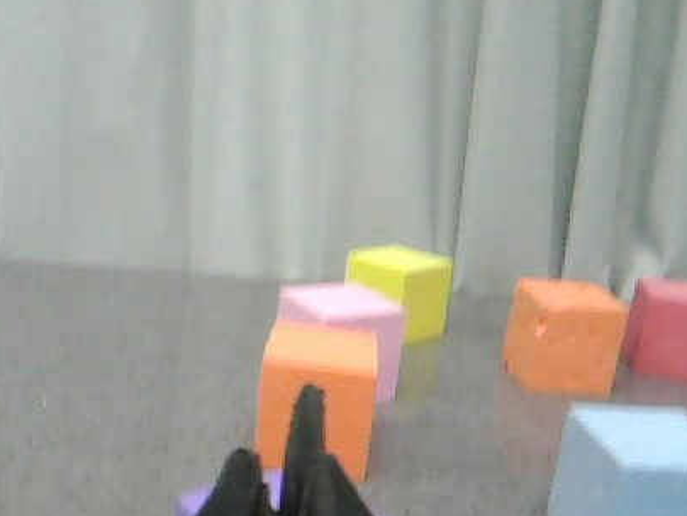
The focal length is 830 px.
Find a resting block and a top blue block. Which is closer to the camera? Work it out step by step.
Resting block: at (567, 325), depth ≈ 56.1 cm
Top blue block: at (642, 437), depth ≈ 37.1 cm
Compare the depths: 37.1 < 56.1
Closer to the camera: top blue block
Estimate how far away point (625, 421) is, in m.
0.386
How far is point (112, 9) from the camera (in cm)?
72.0
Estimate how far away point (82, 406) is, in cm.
49.1
